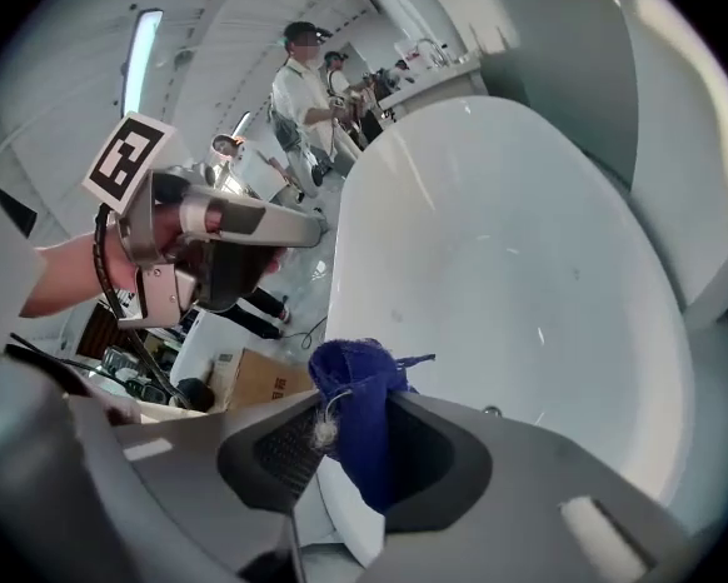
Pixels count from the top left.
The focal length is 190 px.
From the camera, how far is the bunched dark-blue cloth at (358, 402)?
Roughly 87 millimeters

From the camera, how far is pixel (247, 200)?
Roughly 104 millimeters

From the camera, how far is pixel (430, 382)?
Roughly 603 millimeters

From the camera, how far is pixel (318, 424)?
Roughly 84 millimeters

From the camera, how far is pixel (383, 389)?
Roughly 94 millimeters

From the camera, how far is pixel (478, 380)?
Roughly 508 millimeters

